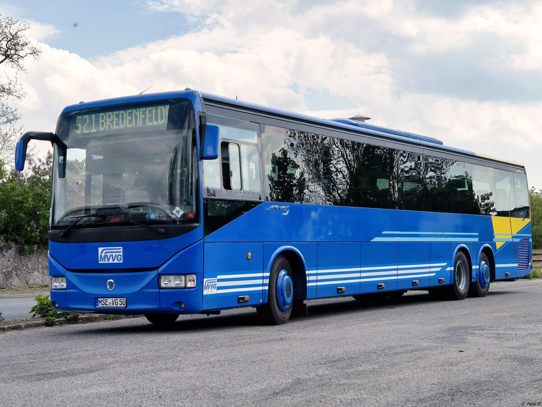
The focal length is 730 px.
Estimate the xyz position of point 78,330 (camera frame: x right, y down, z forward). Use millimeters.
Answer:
(-3130, 2071, 11969)

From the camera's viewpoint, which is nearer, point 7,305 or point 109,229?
point 109,229

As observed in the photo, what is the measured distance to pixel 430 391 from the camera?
20.7 feet

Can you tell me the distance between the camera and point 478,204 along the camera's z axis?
19.6 meters

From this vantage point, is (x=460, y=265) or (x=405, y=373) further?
(x=460, y=265)

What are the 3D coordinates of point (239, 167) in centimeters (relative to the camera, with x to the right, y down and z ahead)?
(-49, -57, 1153)

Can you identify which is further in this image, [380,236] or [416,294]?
[416,294]

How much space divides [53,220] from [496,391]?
7329 millimetres

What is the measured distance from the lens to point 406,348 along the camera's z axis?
28.8 feet

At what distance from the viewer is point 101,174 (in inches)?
428

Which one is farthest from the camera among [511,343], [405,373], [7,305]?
[7,305]

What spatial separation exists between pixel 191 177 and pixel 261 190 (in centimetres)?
173

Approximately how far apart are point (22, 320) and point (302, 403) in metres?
8.29

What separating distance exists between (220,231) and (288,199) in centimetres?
204

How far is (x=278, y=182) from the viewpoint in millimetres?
12445

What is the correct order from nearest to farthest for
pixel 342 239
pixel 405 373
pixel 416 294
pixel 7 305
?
1. pixel 405 373
2. pixel 342 239
3. pixel 7 305
4. pixel 416 294

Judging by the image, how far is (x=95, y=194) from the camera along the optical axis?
1088 cm

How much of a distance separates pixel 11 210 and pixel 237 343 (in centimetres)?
2007

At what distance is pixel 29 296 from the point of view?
22.4 m

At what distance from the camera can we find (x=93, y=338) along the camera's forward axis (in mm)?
10531

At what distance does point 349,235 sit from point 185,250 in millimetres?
4724

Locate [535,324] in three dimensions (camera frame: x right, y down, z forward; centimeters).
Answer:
(417, 190, 1159)

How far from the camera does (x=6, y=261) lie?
2667 cm
